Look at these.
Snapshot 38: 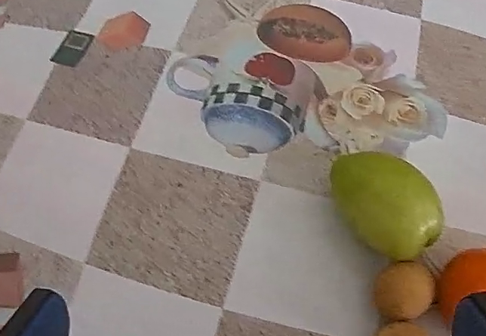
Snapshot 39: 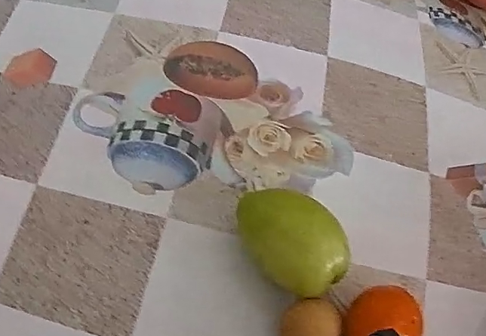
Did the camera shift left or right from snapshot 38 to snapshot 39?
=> Right.
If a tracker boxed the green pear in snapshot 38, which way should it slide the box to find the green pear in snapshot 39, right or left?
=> Left.
